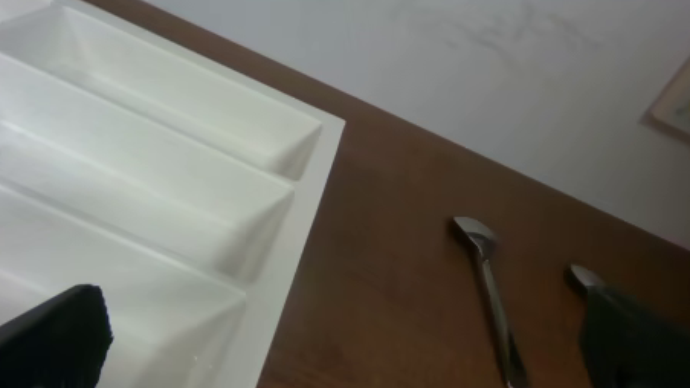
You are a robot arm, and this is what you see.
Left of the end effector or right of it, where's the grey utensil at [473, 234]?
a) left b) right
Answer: b
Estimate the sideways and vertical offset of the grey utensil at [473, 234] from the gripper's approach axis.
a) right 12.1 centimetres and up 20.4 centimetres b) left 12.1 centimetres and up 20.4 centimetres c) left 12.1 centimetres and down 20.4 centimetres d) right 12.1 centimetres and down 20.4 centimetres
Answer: d
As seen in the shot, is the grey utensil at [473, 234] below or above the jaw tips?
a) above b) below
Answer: a
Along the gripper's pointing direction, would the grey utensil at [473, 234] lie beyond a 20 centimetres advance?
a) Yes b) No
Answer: a
